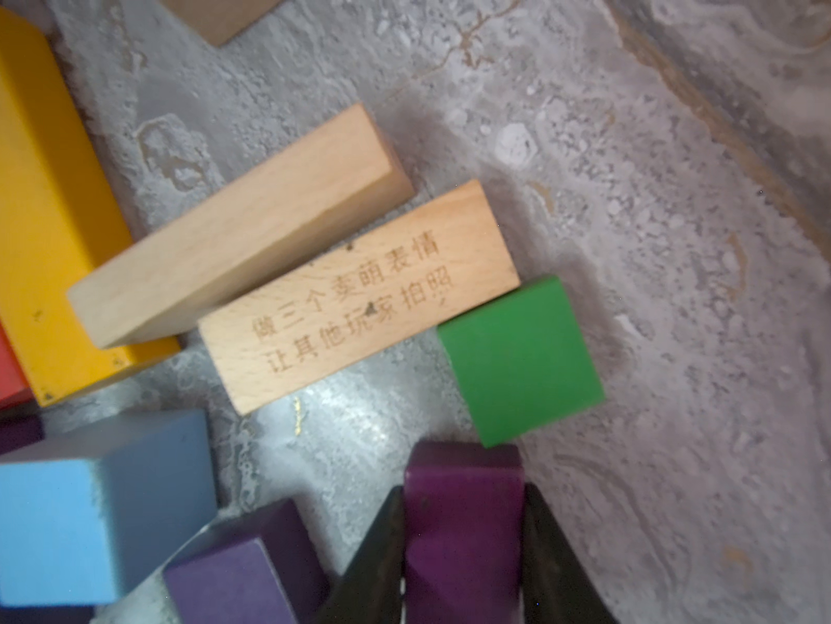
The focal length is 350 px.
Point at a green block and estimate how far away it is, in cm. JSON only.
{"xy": [520, 359], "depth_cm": 8.0}
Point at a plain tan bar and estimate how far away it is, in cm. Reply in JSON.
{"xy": [239, 226], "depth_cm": 7.2}
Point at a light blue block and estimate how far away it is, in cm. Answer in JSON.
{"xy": [95, 503], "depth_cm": 7.3}
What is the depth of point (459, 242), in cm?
7.9
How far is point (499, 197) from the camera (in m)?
0.092
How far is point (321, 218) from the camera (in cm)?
7.3
